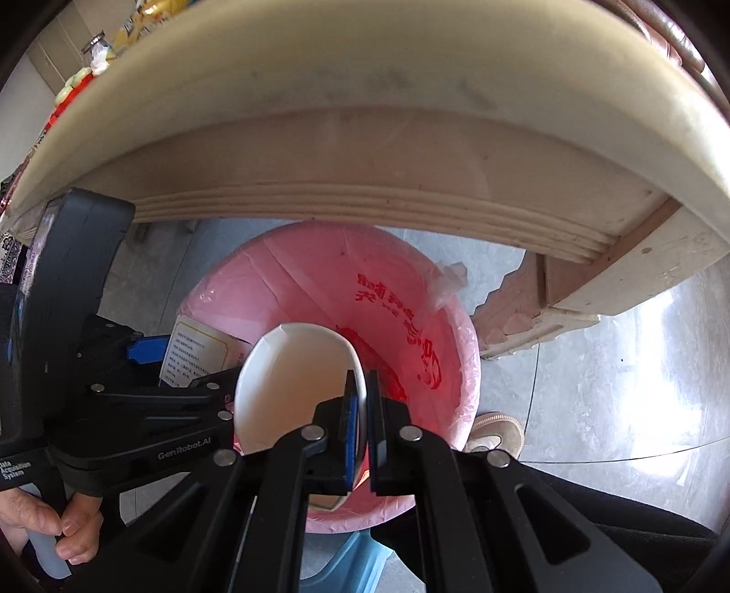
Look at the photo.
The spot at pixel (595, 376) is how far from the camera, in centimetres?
39

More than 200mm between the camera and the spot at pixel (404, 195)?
no

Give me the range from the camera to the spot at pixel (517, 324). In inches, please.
9

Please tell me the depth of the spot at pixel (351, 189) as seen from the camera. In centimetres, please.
11

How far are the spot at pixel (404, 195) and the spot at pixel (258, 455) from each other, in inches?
4

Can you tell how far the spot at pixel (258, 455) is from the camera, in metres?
0.07

